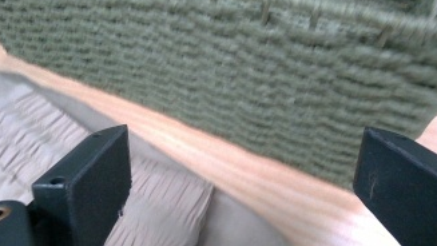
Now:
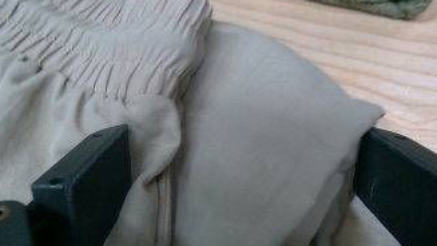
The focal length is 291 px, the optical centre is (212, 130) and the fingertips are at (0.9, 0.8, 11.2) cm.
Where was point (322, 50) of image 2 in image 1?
[297, 217]
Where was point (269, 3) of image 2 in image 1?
[259, 165]
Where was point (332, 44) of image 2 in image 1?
[305, 212]
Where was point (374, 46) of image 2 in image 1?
[337, 218]
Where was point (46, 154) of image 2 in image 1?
out of view
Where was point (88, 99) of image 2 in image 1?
out of view
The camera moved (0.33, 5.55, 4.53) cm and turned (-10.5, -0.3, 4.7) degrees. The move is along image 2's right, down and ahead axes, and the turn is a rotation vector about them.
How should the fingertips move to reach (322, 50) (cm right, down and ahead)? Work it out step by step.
Same point in image 1: (297, 217)
Lens distortion: small
Without the rotation = (297, 217) rotated by (10.5, 0.3, -4.7) degrees = (300, 155)
Disparity in y = 155 - 50 = 105 px
Pixels from centre = 155 - 130 = 25 px
Depth = (focal length × move down - pixels from centre × move ahead) / disparity = (291 × 5.55 - 25 × 4.53) / 105 = (1615.05 - 113.25) / 105 = 1501.8 / 105 = 14.3 cm
Right of the camera = (x - centre x) × depth / focal length = (322 - 212) × 14.3 / 291 = 5.4 cm
Down from the camera = (y - centre y) × depth / focal length = (50 - 130) × 14.3 / 291 = -3.9 cm
From the fingertips = (right, down, depth) - fingertips = (5.4, -3.9, 14.3) - (0.9, 0.8, 11.2) = (4.5, -4.7, 3.1) cm
Between the fingers? no
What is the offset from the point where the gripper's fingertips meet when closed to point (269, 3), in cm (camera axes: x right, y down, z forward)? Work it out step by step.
Same point in image 1: (259, 165)
Lens distortion: small
Without the rotation = (259, 165) rotated by (10.5, 0.3, -4.7) degrees = (261, 108)
Disparity in y = 108 - 3 = 105 px
Pixels from centre = 108 - 130 = -22 px
Depth = (focal length × move down - pixels from centre × move ahead) / disparity = (291 × 5.55 - (-22) × 4.53) / 105 = (1615.05 - (-99.66)) / 105 = 1714.71 / 105 = 16.3 cm
Right of the camera = (x - centre x) × depth / focal length = (269 - 212) × 16.3 / 291 = 3.2 cm
Down from the camera = (y - centre y) × depth / focal length = (3 - 130) × 16.3 / 291 = -7.1 cm
From the fingertips = (right, down, depth) - fingertips = (3.2, -7.1, 16.3) - (0.9, 0.8, 11.2) = (2.3, -7.9, 5.1) cm
Between the fingers? no
